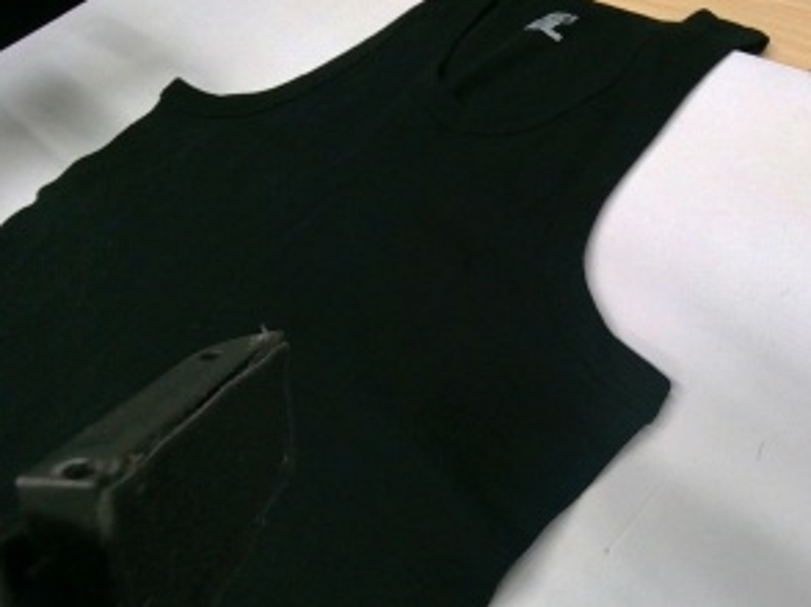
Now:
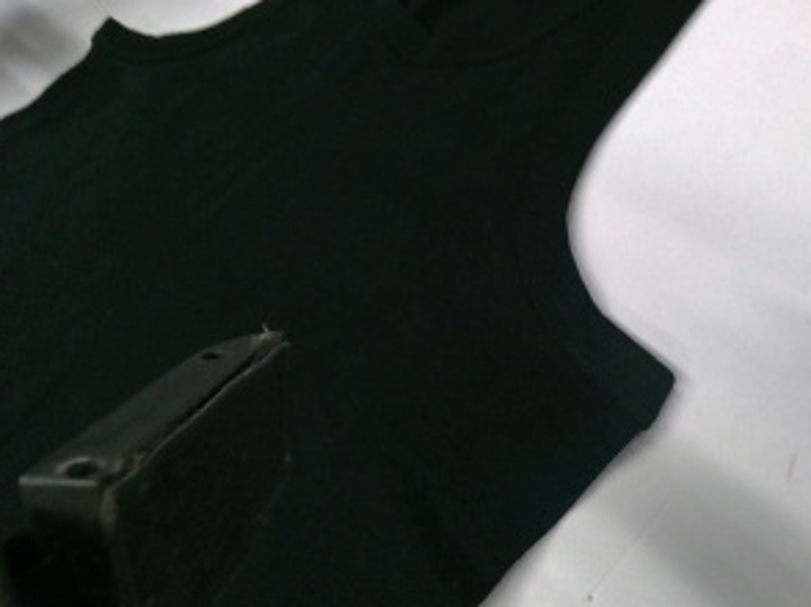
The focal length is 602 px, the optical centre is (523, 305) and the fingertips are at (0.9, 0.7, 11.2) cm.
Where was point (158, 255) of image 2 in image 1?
[234, 281]
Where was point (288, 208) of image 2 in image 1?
[348, 245]
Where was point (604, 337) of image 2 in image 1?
[614, 352]
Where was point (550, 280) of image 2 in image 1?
[570, 306]
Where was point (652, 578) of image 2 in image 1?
[656, 536]
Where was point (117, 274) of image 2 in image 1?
[197, 295]
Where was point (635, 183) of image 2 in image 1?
[636, 235]
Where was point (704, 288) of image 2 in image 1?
[692, 317]
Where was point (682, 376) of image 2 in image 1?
[676, 384]
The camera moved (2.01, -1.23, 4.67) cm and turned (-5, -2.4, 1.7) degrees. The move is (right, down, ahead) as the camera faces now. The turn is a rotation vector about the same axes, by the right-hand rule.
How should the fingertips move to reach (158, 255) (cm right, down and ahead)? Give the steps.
In image 1: (234, 281)
Lens distortion: small
Without the rotation = (234, 281) rotated by (5, 2.4, -1.7) degrees = (261, 237)
Shift in x = 261 − 158 = 103 px
Pixels from centre = 261 − 523 = -262 px
Depth = (focal length × move right − pixels from centre × move ahead) / shift = (602 × 2.01 − (-262) × 4.67) / 103 = (1210.02 − (-1223.54)) / 103 = 2433.56 / 103 = 23.6 cm
Right of the camera = (x − centre x) × depth / focal length = (158 − 523) × 23.6 / 602 = -14.3 cm
Down from the camera = (y − centre y) × depth / focal length = (255 − 305) × 23.6 / 602 = -2.0 cm
From the fingertips = (right, down, depth) − fingertips = (-14.3, -2.0, 23.6) − (0.9, 0.7, 11.2) = (-15.2, -2.7, 12.4) cm
Between the fingers? no
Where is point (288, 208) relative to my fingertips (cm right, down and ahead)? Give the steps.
In image 1: (348, 245)
Lens distortion: small
Without the rotation = (348, 245) rotated by (5, 2.4, -1.7) degrees = (371, 197)
Shift in x = 371 − 288 = 83 px
Pixels from centre = 371 − 523 = -152 px
Depth = (focal length × move right − pixels from centre × move ahead) / shift = (602 × 2.01 − (-152) × 4.67) / 83 = (1210.02 − (-709.84)) / 83 = 1919.86 / 83 = 23.1 cm
Right of the camera = (x − centre x) × depth / focal length = (288 − 523) × 23.1 / 602 = -9.0 cm
Down from the camera = (y − centre y) × depth / focal length = (208 − 305) × 23.1 / 602 = -3.7 cm
From the fingertips = (right, down, depth) − fingertips = (-9.0, -3.7, 23.1) − (0.9, 0.7, 11.2) = (-9.9, -4.4, 11.9) cm
Between the fingers? no
